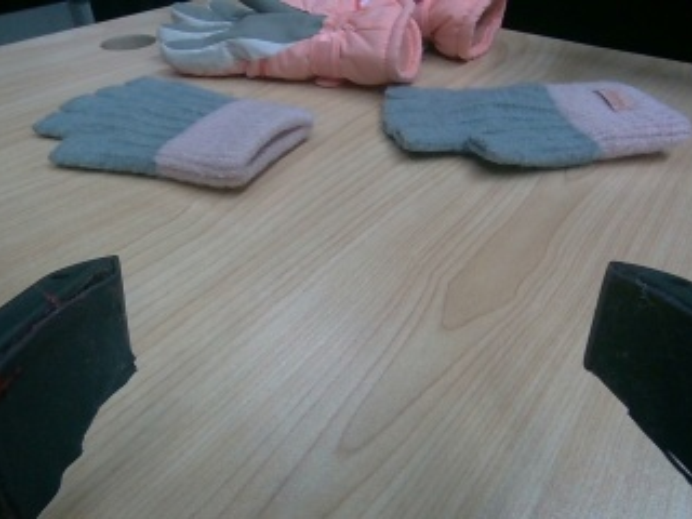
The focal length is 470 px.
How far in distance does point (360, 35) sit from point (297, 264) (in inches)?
7.66

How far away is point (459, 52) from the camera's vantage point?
373 mm

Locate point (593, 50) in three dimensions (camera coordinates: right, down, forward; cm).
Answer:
(21.1, -17.8, 41.4)

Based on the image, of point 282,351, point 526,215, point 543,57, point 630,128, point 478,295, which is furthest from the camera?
point 543,57

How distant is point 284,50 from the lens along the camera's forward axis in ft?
1.062

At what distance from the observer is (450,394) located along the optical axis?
0.485 ft

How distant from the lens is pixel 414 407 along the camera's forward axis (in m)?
0.144

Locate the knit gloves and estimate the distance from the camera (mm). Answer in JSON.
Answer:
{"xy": [169, 135], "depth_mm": 251}

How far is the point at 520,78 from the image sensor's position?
358 mm

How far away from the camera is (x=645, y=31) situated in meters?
0.446

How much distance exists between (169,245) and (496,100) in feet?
0.700

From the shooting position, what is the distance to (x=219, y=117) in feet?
0.844

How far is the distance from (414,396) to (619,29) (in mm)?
467

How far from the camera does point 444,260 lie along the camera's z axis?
19.6cm

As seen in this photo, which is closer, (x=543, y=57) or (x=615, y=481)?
(x=615, y=481)

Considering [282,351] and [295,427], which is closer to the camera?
[295,427]

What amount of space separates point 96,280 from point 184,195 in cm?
16.0

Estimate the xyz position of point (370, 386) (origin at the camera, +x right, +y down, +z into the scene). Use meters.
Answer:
(0.007, 0.040, 0.148)
